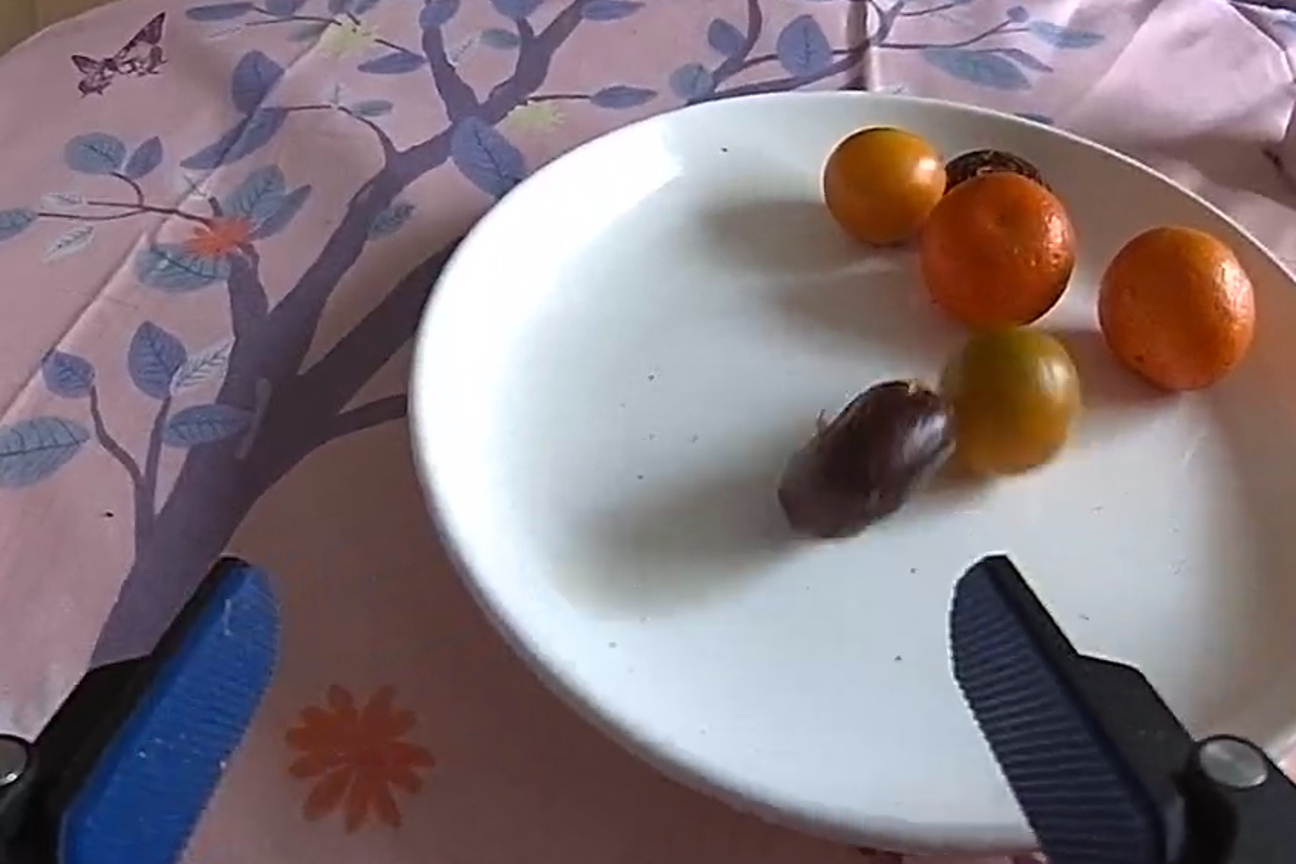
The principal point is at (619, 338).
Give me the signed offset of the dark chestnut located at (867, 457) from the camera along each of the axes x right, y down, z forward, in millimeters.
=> (56, 30, 200)
